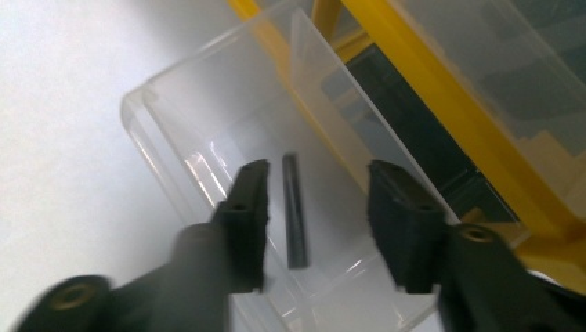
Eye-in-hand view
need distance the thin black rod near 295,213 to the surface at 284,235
20 millimetres

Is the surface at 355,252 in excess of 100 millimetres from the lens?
Yep

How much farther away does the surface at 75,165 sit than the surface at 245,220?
125 millimetres

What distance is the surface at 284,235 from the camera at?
195 millimetres

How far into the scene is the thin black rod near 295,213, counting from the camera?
186 millimetres

